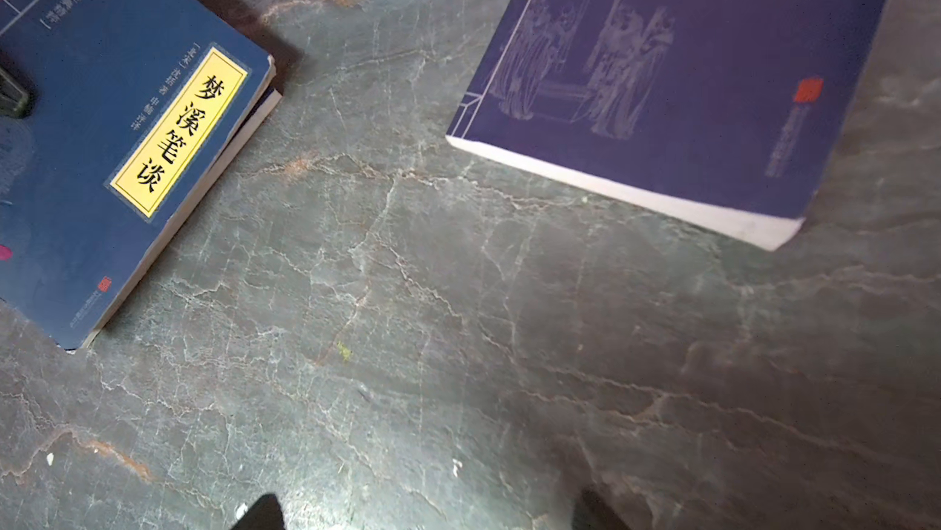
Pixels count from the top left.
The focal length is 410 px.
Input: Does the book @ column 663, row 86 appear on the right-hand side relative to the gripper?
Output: yep
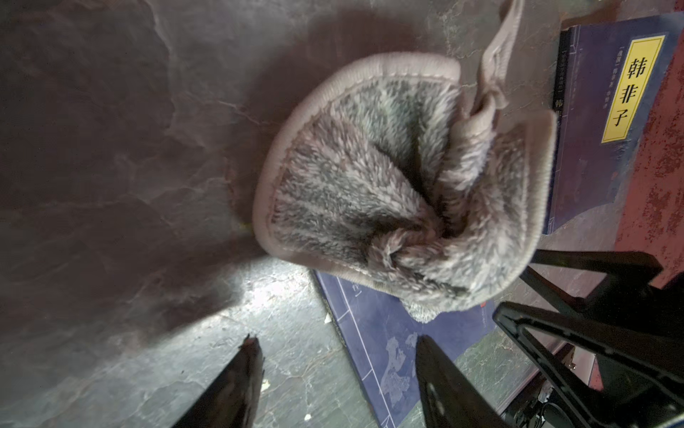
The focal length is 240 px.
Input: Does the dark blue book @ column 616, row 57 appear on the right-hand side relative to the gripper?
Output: yep
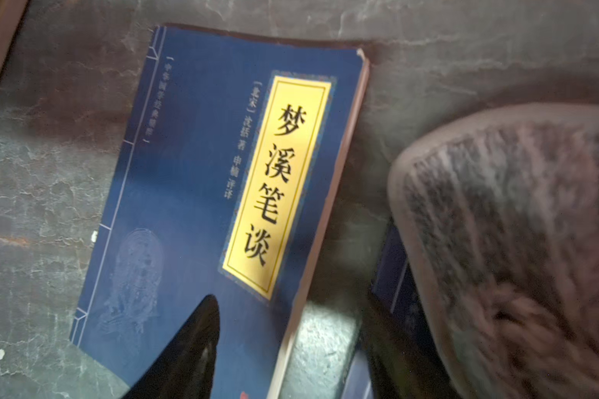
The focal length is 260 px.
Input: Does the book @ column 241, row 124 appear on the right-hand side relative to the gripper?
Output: nope
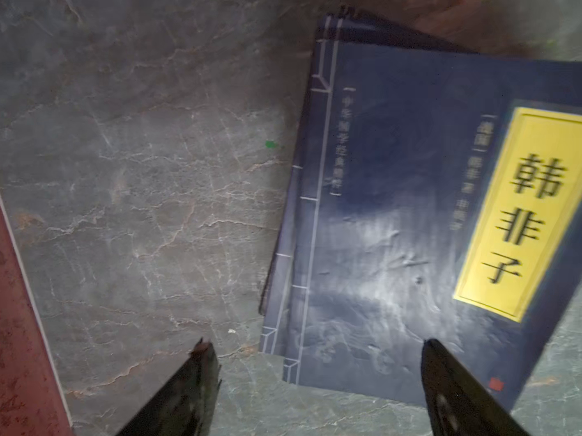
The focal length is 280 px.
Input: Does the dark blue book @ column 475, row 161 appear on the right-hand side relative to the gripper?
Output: yep
